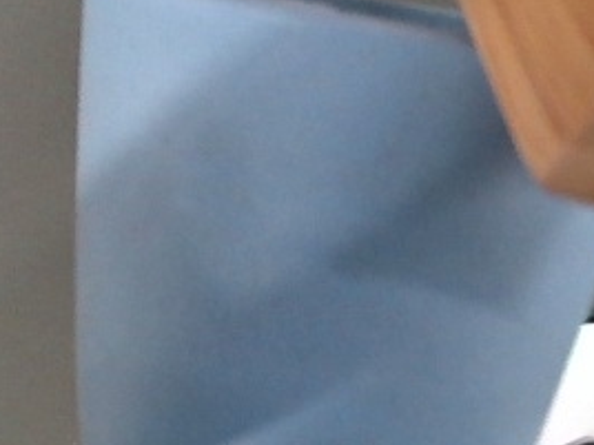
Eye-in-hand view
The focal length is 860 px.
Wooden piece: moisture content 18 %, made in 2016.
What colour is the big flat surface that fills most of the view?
It is a soft, greyish blue.

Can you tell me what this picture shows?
It is a blurry close-up of a flat surface with soft shadows across it, a wooden piece poking in at the top right, a grey-brown strip down the left and something white at the lower right.

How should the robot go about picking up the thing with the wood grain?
Grip it firmly on two opposite sides and lift it slowly so its hard corner doesn't knock anything.

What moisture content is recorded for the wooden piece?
18 %

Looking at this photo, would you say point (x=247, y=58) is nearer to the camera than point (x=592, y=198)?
Nope

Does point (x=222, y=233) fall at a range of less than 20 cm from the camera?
Yep

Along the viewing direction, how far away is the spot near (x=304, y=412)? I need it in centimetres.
Around 10.5 cm

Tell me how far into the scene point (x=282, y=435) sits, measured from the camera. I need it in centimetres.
Around 10.8 cm

